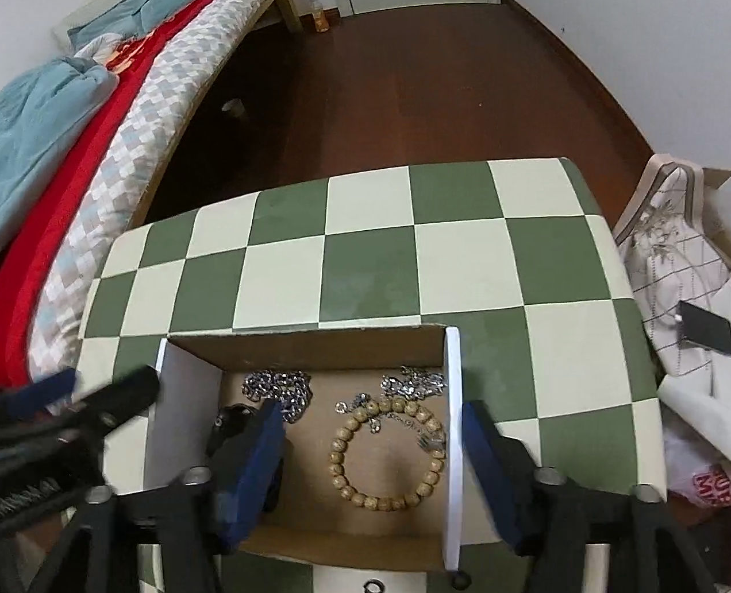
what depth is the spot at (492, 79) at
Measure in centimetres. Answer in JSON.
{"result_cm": 104.3}
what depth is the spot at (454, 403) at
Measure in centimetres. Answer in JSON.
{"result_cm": 15.0}
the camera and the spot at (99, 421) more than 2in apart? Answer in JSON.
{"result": true}
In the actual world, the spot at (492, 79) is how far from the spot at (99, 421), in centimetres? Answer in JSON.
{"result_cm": 137.3}
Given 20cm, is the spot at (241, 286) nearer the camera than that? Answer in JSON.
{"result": false}
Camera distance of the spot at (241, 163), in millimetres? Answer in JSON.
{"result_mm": 1063}
